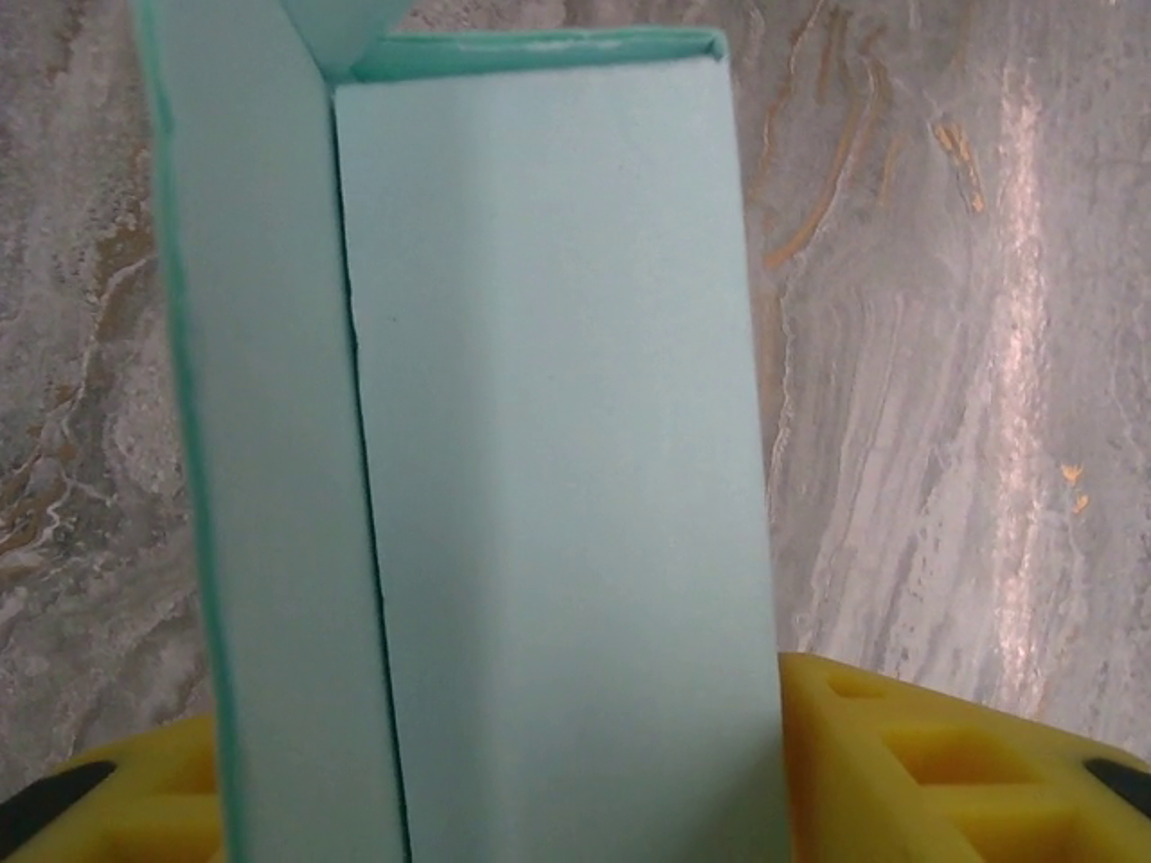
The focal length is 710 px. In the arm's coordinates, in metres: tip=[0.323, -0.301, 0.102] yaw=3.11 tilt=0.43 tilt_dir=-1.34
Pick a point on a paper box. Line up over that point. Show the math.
Paper box: at (461, 322)
Where the gripper would land: (594, 698)
Gap right in the image: about -0.009 m
Gap up in the image: about 0.046 m
Image right, in the arm's axes = (cos(yaw), sin(yaw)) = (cos(3.11), sin(3.11)) = (-1.000, 0.032)
Image up, in the arm's axes = (-sin(yaw), cos(yaw)) = (-0.032, -1.000)
Move = gap right * image right + gap up * image up = -0.009 * (-1.000, 0.032) + 0.046 * (-0.032, -1.000) = (0.008, -0.046) m
Goal = tip + move = (0.323, -0.301) + (0.008, -0.046) = (0.331, -0.347) m
Length of the move = sqrt(0.008^2 + (-0.046)^2) = 0.047 m
Lined up before moving (within 0.02 m)? 0.047 >= 0.02, so no
